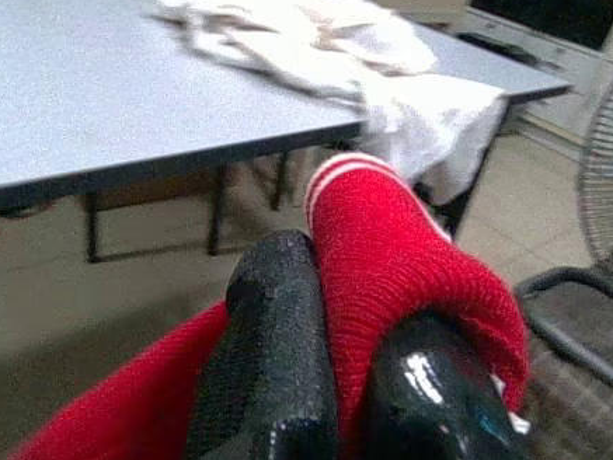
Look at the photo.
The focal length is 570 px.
The spot at [302, 23] nearer to the lens than the red garment near [403, 260]? Return JSON. -> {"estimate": false}
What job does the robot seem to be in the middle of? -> Handling clothes or fabric
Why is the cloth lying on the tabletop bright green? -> It isn't green; the cloth on the tabletop is white.
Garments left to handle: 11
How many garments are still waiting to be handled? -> 11 garments
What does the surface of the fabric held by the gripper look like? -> It has a ribbed knit texture, with pale stripes near one end.
